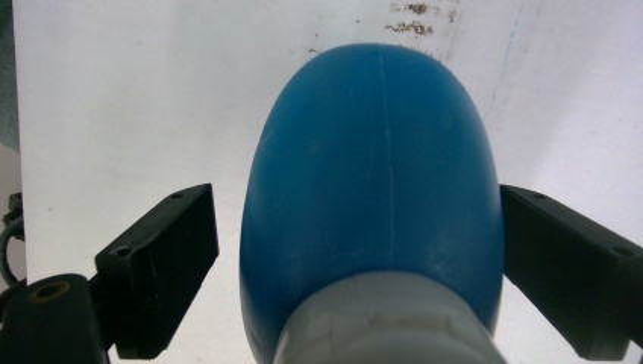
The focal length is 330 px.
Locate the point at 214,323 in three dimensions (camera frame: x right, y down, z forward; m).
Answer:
(-0.084, 0.113, 0.260)

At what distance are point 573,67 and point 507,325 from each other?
192 millimetres

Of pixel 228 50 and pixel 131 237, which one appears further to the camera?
pixel 228 50

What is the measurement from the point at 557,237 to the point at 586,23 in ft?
0.625

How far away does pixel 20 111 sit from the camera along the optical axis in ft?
0.702

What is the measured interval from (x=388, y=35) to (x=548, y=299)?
167 millimetres

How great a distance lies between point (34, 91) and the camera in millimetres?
210

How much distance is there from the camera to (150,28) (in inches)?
7.80

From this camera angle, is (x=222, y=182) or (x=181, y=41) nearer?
(x=181, y=41)

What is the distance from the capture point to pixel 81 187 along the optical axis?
228mm

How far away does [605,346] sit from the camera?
0.218 ft

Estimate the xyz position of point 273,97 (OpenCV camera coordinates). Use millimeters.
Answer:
(-30, -53, 209)

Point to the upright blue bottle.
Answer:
(372, 190)

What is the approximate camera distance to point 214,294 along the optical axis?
0.828ft

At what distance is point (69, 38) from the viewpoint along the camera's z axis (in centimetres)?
20.0

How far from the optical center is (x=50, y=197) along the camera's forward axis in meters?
0.231

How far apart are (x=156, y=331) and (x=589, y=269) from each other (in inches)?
3.57

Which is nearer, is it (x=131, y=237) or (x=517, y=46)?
(x=131, y=237)
